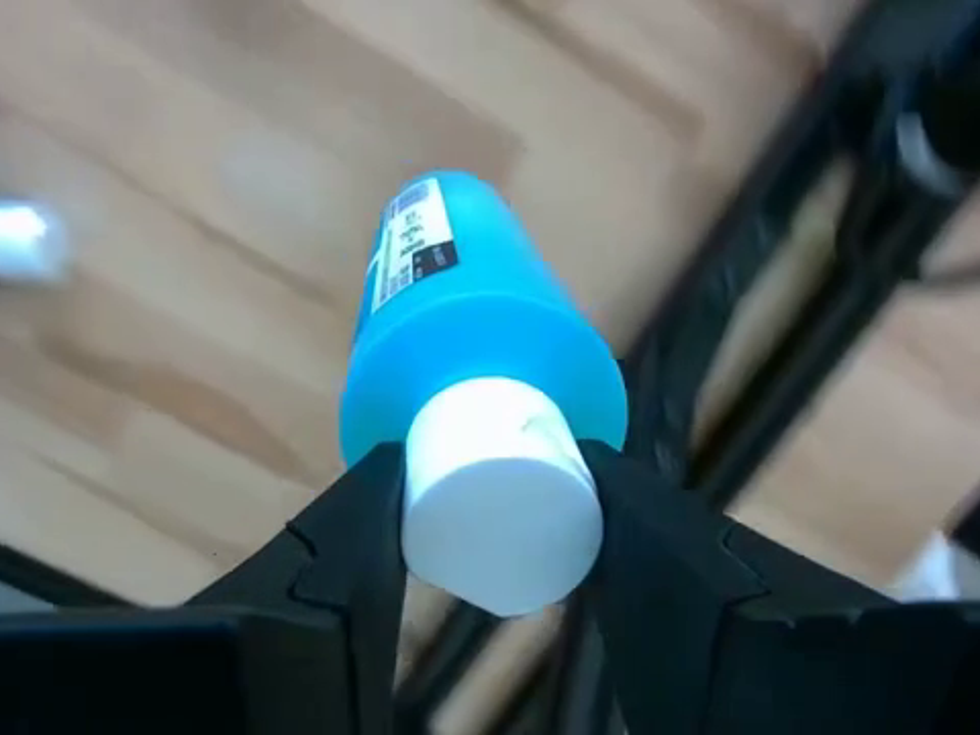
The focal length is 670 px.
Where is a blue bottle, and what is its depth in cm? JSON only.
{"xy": [482, 380], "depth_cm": 10.1}
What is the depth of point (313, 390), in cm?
29.1
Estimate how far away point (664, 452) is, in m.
0.238
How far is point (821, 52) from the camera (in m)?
0.250
